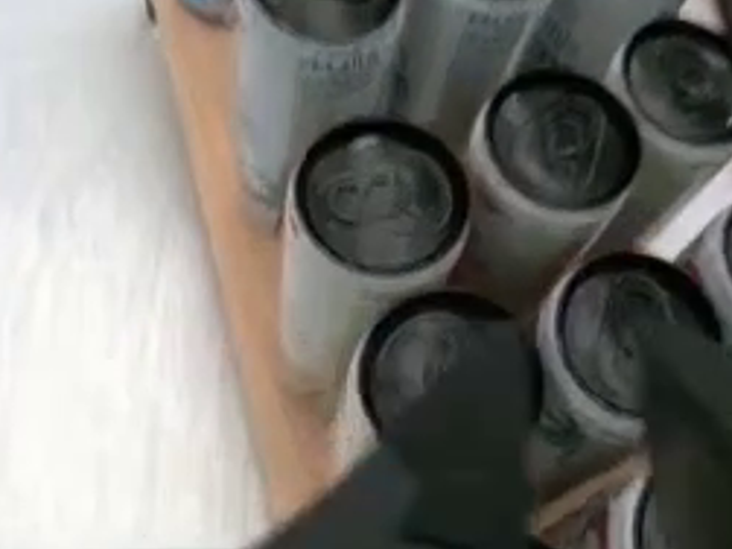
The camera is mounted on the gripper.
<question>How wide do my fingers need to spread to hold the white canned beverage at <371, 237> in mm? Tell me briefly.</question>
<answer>The white canned beverage at <371, 237> is roughly 44 mm across.</answer>
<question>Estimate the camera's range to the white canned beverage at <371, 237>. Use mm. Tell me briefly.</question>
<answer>In this image, the depth of the white canned beverage at <371, 237> is roughly 283 mm.</answer>
